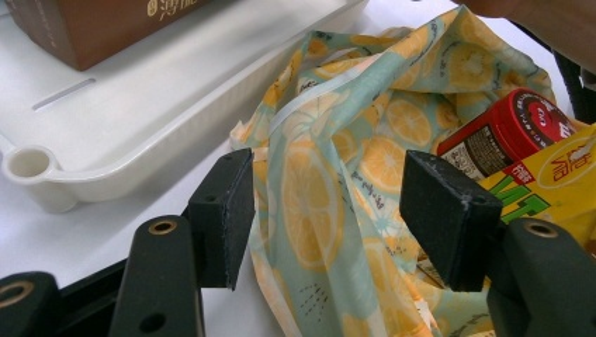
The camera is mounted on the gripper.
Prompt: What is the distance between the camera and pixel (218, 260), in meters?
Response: 0.074 m.

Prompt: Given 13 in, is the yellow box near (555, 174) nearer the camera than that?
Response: Yes.

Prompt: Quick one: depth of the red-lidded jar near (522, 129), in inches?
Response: 7.4 in.

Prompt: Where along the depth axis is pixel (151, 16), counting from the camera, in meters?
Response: 0.195 m.

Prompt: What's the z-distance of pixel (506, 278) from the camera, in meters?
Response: 0.067 m.

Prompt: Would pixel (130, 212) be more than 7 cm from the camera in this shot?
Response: Yes.

